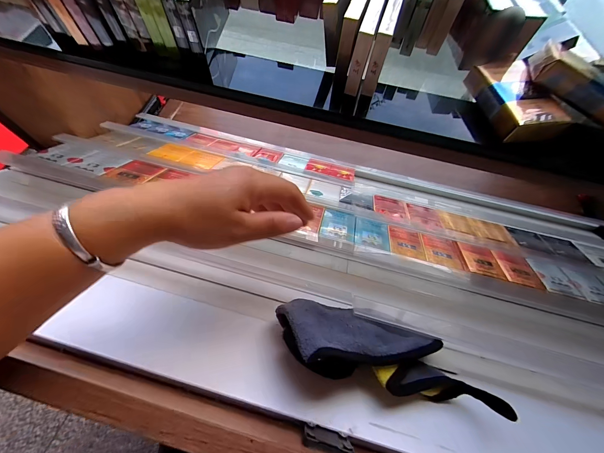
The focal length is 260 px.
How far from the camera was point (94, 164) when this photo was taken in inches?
17.55

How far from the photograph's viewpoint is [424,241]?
43.2cm

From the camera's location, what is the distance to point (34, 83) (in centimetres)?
46.4

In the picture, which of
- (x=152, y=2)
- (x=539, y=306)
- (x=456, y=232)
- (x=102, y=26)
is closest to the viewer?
(x=152, y=2)

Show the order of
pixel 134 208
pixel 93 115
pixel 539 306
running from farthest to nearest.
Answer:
pixel 93 115 → pixel 539 306 → pixel 134 208

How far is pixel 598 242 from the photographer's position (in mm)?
561

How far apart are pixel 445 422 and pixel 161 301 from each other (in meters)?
0.290

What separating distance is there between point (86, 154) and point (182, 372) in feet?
1.527

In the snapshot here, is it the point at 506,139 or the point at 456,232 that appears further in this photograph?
the point at 456,232

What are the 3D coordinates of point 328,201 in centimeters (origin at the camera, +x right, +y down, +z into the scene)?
(5.1, -4.7, 48.7)

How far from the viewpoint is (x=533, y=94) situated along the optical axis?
235mm

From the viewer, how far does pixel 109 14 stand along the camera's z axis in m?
0.243

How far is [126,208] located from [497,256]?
495mm

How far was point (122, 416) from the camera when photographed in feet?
0.545

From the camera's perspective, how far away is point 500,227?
1.721ft

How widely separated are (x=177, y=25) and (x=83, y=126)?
0.471 metres

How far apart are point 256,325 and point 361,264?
174 mm

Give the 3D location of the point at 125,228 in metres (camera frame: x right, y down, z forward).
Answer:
(-0.107, 0.001, 0.157)

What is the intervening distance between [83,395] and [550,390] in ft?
1.367

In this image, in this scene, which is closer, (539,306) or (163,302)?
(163,302)

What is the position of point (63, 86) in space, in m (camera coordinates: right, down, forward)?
(-0.474, -0.279, 0.513)

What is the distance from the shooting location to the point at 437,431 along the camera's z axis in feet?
0.710

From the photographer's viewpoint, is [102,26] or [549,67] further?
[102,26]
